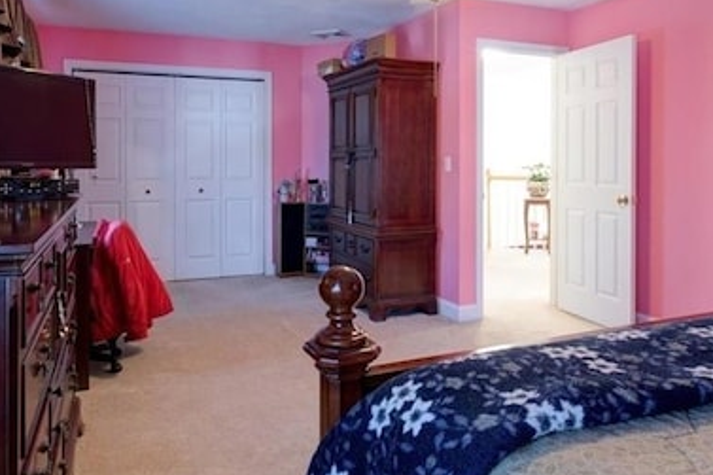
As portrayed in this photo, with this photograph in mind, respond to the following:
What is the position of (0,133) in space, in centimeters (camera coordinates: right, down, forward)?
(-126, -37, 194)

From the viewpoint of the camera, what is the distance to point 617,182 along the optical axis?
4.08 m

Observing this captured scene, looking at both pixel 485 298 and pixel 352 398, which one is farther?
pixel 485 298

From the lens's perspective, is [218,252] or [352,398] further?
[218,252]

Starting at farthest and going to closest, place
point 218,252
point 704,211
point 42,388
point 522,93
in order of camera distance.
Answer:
point 522,93
point 218,252
point 704,211
point 42,388

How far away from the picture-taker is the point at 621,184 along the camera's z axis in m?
4.05

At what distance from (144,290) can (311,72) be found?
3.47 m

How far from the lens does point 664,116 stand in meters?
3.89

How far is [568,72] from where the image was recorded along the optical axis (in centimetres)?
442

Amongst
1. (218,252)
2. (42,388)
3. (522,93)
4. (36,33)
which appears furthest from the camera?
(522,93)

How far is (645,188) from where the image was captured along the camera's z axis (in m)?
4.08

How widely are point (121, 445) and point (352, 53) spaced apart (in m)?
3.56

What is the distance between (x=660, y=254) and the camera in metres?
4.02

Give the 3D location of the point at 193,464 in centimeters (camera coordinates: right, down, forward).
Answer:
(-65, 89, 237)

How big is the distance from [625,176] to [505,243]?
4181 mm

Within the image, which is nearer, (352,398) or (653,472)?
(653,472)

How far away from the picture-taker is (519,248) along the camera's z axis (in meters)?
7.91

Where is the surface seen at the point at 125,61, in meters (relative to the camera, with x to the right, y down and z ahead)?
(-2.21, -1.68, 5.21)

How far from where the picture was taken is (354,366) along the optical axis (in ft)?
4.27

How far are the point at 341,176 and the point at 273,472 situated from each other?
10.1ft

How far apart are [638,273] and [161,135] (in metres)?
4.29

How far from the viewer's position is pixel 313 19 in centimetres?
479

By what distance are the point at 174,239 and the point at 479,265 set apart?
9.86 ft
